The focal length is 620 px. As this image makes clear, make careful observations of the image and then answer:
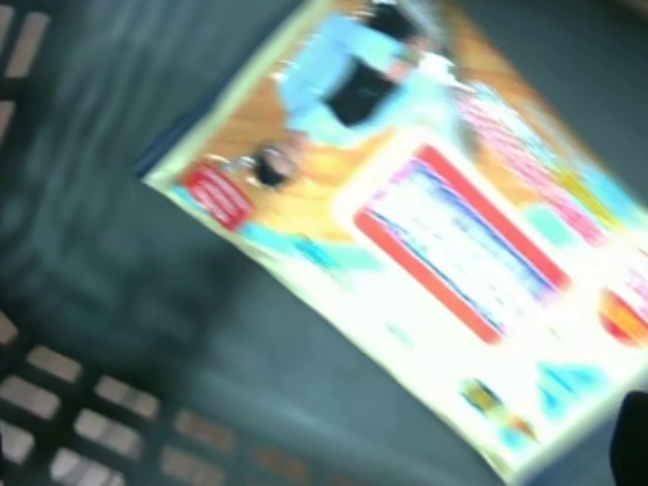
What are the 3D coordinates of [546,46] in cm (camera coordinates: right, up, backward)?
(9.1, 8.0, -24.8)

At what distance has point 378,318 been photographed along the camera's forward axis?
0.864 ft

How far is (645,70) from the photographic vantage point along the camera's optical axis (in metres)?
0.25

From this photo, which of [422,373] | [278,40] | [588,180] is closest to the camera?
[278,40]

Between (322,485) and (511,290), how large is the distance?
0.12 meters

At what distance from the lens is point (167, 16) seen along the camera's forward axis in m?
0.24

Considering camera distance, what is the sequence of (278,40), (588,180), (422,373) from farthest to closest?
1. (422,373)
2. (588,180)
3. (278,40)

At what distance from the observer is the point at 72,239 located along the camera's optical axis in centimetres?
26.4

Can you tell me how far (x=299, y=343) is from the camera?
11.10 inches

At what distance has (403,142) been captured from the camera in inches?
9.40

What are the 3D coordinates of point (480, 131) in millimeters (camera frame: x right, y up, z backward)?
(61, 44, -240)

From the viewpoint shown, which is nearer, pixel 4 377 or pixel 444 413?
pixel 4 377

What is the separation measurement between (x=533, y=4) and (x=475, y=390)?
0.17 m

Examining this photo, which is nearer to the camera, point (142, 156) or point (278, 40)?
point (278, 40)

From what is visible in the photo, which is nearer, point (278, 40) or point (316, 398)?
point (278, 40)

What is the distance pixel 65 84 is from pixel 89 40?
0.02 metres

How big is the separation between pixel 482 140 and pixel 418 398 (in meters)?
0.12

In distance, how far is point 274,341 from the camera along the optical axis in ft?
0.92

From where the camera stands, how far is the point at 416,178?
0.24 meters

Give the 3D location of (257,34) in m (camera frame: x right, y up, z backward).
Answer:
(-0.027, 0.084, -0.243)

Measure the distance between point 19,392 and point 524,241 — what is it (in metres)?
0.21

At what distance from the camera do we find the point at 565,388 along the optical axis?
0.28m

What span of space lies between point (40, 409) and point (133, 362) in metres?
0.05
